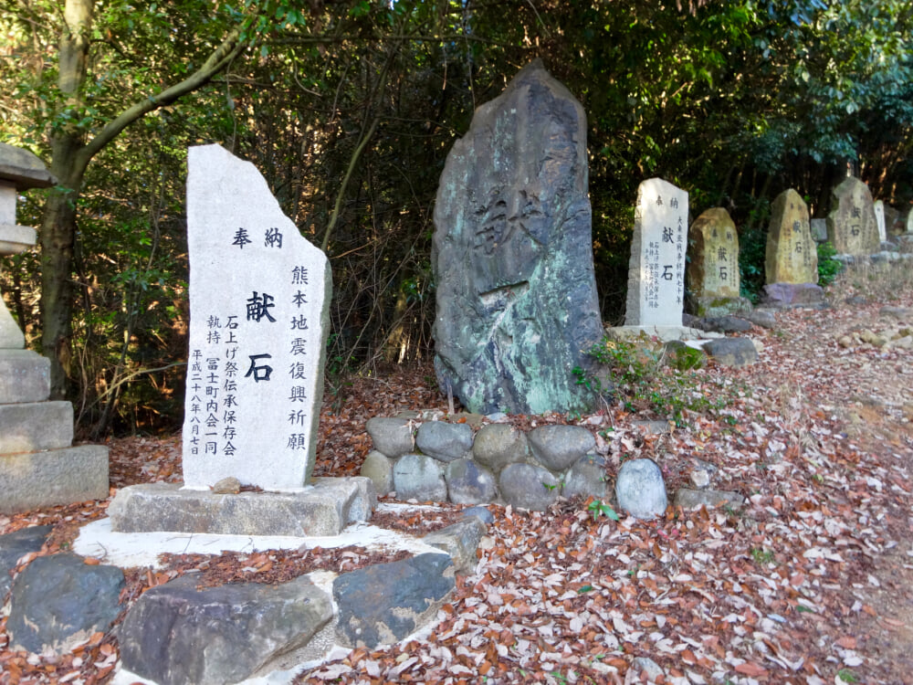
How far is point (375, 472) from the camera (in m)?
5.137
